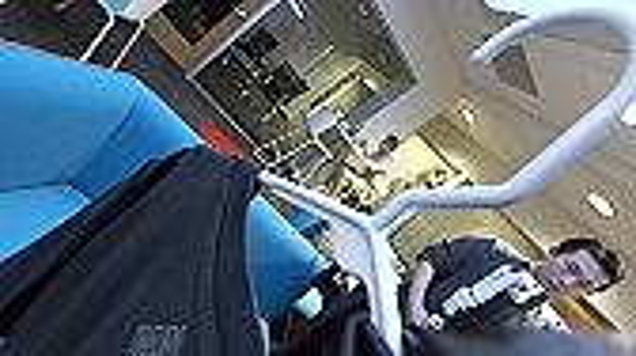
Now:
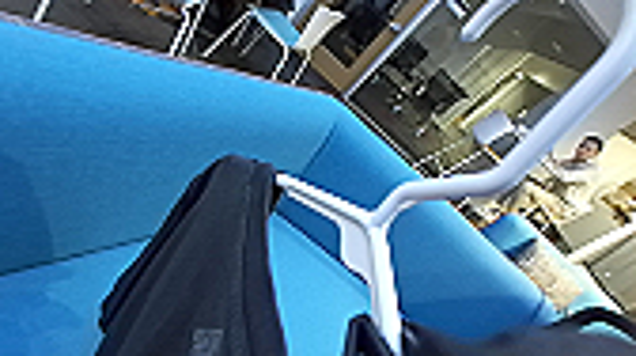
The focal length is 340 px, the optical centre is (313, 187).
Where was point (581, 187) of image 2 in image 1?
[382, 175]
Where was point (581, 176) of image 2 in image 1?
[382, 166]
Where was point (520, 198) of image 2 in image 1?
[340, 182]
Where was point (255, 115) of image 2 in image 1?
[30, 87]
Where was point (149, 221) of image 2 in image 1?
out of view
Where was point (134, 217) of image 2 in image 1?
out of view
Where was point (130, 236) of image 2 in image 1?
out of view
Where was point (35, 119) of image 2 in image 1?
out of view
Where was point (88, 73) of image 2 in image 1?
out of view
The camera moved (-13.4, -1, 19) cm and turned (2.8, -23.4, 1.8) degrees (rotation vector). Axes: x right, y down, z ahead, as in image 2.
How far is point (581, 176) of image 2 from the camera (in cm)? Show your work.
In image 1: (382, 166)
Lens distortion: small
With the camera's turn undone = (382, 166) rotated by (-2.8, 23.4, -1.8) degrees = (549, 175)
Shift in x = 549 - 581 = -32 px
Pixels from centre = 549 - 313 = 236 px
Depth = (focal length * move right - pixels from centre * move ahead) / shift = (340 * (-13.4) - 236 * 19) / (-32) = (-4556 - 4484) / (-32) = -9040 / (-32) = 282.5 cm
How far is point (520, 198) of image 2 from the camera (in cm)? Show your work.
In image 1: (340, 182)
Lens distortion: small
With the camera's turn undone = (340, 182) rotated by (-2.8, 23.4, -1.8) degrees = (493, 196)
Shift in x = 493 - 520 = -27 px
Pixels from centre = 493 - 313 = 180 px
Depth = (focal length * move right - pixels from centre * move ahead) / shift = (340 * (-13.4) - 180 * 19) / (-27) = (-4556 - 3420) / (-27) = -7976 / (-27) = 295.4 cm
